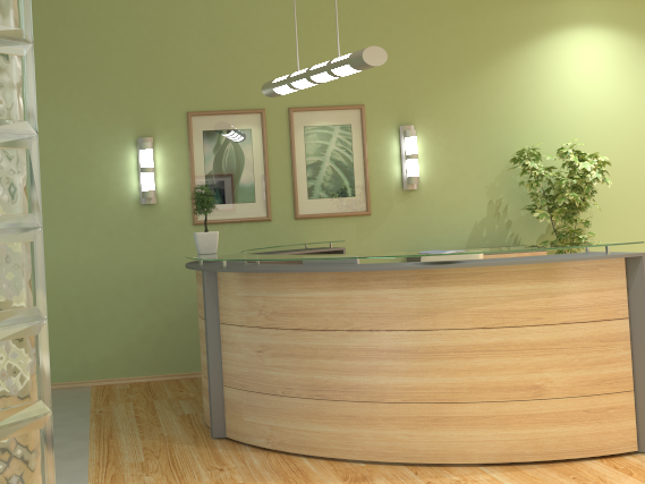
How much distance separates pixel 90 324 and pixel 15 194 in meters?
6.70

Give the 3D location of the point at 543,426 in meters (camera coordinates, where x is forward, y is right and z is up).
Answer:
(5.48, 1.15, -0.97)

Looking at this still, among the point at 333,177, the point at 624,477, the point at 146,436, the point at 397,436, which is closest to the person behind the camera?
the point at 624,477

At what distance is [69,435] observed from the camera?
6.63 meters

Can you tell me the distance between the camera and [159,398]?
7.87 metres

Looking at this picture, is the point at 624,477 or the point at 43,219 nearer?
the point at 624,477

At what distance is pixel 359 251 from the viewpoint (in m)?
9.10

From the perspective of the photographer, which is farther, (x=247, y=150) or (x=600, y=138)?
(x=600, y=138)

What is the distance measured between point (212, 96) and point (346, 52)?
50.5 inches

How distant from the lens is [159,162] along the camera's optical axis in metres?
8.68

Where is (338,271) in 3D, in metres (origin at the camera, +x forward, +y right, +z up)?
(5.54, 0.08, -0.16)

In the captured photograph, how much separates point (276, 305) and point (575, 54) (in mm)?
4970

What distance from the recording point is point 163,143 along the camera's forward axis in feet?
28.5

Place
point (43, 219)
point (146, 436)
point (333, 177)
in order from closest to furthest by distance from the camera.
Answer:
point (146, 436), point (43, 219), point (333, 177)

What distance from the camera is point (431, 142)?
9231mm

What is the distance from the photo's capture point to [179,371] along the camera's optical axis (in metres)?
8.76

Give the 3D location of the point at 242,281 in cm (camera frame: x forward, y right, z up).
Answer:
(607, -49, -24)

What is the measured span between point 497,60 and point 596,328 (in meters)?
4.38

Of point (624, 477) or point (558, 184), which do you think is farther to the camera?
point (558, 184)

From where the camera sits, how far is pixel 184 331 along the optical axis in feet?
28.8

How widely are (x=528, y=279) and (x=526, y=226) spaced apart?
13.4 ft

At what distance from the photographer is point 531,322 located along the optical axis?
546 cm

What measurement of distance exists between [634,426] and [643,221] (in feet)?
14.6
